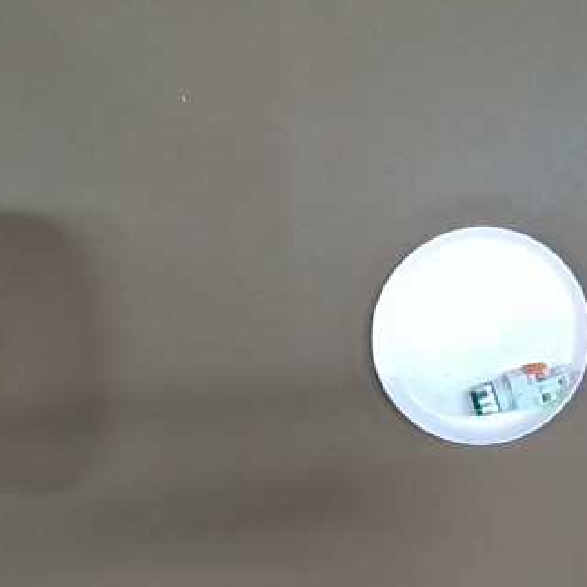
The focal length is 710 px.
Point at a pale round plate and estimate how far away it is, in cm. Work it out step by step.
Position in the image: (480, 302)
Edge pixels: (481, 228), (481, 444)
Size in the image = 444 − 228 = 216 px
Actual size ≈ 18.3 cm
Depth = focal length × actual size ÷ size in the image = 710 × 18.3 ÷ 216 = 60.2 cm
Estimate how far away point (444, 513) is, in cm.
63.7
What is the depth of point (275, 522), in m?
0.648
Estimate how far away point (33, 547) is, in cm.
66.5
